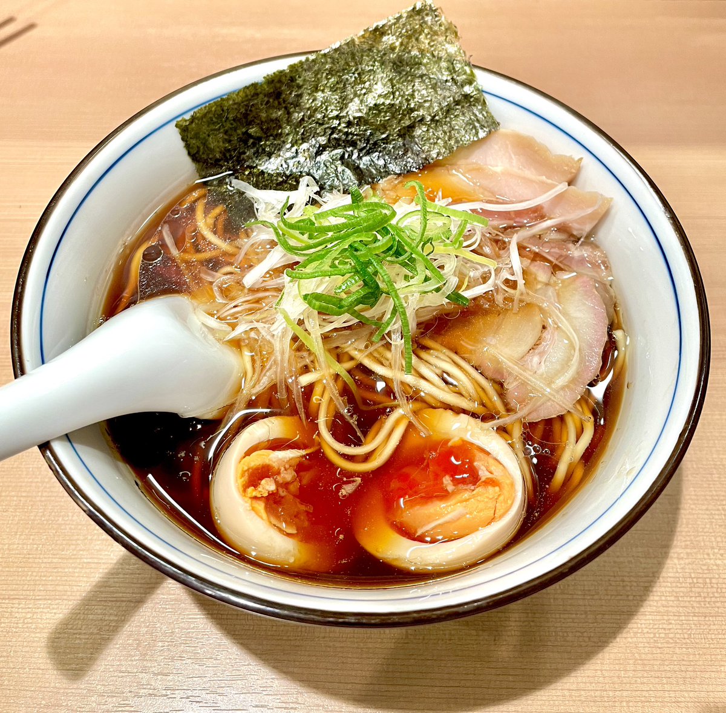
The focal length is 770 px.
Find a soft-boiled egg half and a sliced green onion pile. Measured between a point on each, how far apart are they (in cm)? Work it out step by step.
Soft-boiled egg half: pixel (443, 496), depth: about 22.6 cm
Sliced green onion pile: pixel (374, 257), depth: about 23.1 cm
Gap in the image plane: about 7.3 cm
Depth gap = 23.1 - 22.6 = 0.5 cm
Total distance = sqrt(gap in the image plane^2 + depth gap^2) = sqrt(7.3^2 + 0.5^2) = 7.3 cm
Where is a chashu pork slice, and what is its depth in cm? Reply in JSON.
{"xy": [504, 192], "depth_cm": 27.2}
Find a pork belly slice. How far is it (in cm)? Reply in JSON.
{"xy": [516, 156], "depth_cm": 26.5}
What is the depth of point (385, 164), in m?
0.28
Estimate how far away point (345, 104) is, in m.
0.27
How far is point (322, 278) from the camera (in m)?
0.24
